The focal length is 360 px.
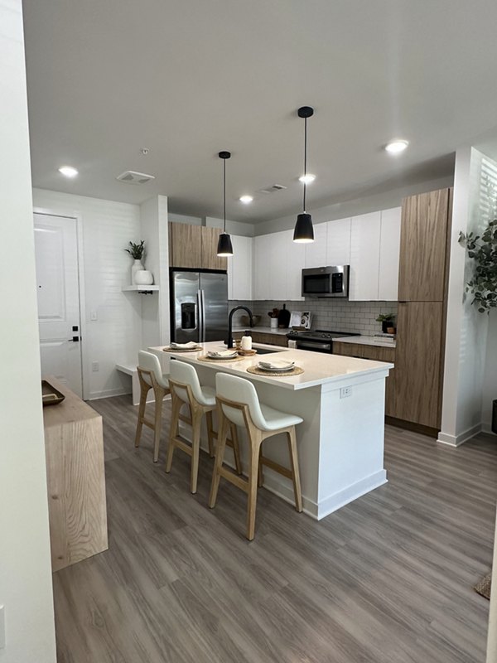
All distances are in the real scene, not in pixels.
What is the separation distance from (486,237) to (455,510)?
2.36m

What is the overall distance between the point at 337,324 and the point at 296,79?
3.53 meters

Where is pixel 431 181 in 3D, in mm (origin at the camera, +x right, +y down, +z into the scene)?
(2072, -1688, 4035)

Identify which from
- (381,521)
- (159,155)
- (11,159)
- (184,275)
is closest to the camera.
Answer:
(11,159)

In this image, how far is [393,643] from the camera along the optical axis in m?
1.46

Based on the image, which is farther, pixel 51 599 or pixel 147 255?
pixel 147 255

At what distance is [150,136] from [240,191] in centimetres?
170

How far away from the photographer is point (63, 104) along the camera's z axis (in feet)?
8.10

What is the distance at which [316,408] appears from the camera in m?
2.27

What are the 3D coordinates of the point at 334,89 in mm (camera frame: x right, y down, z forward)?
(547, -1545, 2279)

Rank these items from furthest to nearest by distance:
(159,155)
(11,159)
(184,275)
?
(184,275), (159,155), (11,159)

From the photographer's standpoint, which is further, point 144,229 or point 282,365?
point 144,229

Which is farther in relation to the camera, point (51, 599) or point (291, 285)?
point (291, 285)

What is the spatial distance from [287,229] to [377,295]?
2037 mm

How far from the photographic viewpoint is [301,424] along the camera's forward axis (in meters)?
2.40

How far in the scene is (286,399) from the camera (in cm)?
252

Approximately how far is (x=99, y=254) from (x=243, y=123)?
3023mm

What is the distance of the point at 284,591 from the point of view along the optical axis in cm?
172

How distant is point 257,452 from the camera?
2125 millimetres

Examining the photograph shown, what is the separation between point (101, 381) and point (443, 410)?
4.31 m

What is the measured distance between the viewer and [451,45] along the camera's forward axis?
1.91m

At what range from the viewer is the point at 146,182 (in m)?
4.14

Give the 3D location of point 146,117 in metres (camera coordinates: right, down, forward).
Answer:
(-0.76, -1.58, 2.64)
